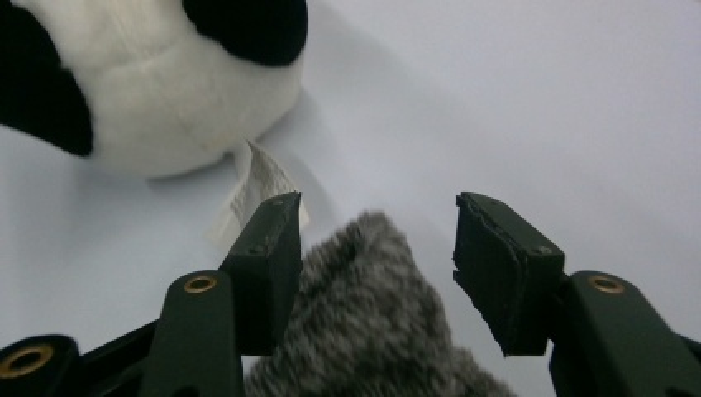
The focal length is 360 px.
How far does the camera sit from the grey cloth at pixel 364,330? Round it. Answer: Depth: 13 cm.
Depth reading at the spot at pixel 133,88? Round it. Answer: Somewhere near 15 cm.
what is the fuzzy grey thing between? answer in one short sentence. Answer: it's between the two black gripper fingers.
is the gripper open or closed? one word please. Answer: open
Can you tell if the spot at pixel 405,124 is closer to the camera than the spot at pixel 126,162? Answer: no
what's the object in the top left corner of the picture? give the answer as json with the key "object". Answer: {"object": "black and white plush toy"}
